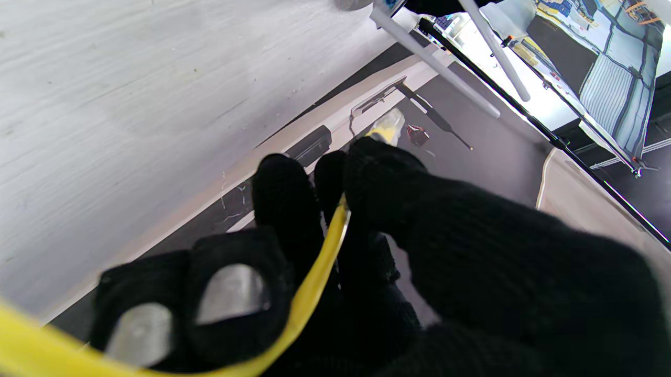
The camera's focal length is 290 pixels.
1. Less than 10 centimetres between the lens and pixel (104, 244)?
no
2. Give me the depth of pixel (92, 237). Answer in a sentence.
That's 28.2 centimetres.
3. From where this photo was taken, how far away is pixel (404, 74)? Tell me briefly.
Roughly 77.6 centimetres.
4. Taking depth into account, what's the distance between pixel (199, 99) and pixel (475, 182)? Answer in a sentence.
I get 64.5 centimetres.
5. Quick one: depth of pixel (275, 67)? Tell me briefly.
Looks like 32.6 centimetres.
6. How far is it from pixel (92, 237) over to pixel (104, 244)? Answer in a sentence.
I get 4.1 centimetres.
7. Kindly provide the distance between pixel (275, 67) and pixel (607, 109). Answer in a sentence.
The distance is about 182.7 centimetres.
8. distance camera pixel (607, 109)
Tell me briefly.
About 141.0 centimetres from the camera.
